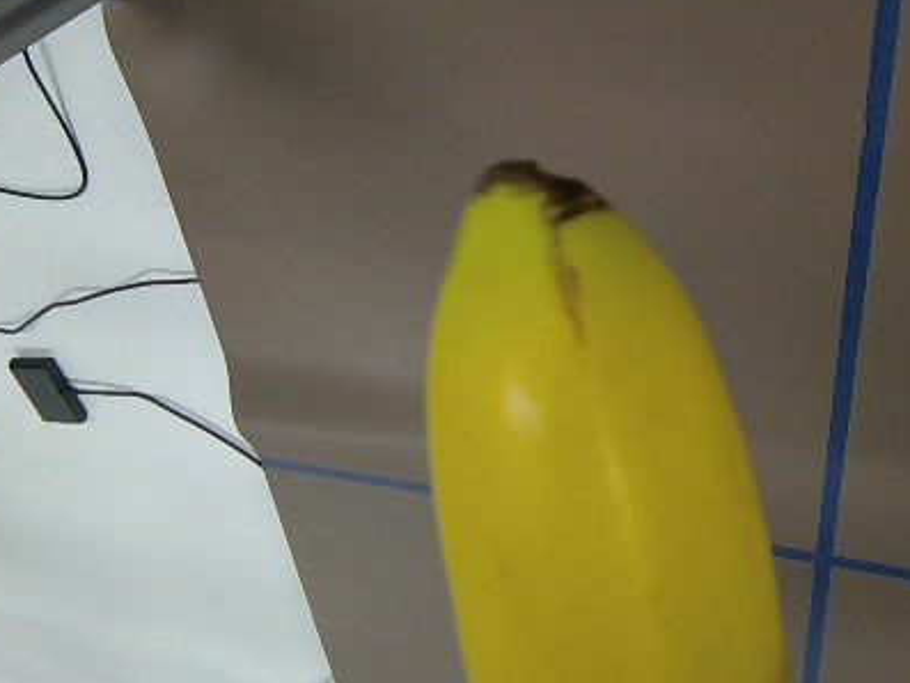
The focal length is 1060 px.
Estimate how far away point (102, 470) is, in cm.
103.6
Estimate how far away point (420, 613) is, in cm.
82.4
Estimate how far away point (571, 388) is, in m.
0.134
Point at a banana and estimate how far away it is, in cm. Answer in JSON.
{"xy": [603, 535], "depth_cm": 13.2}
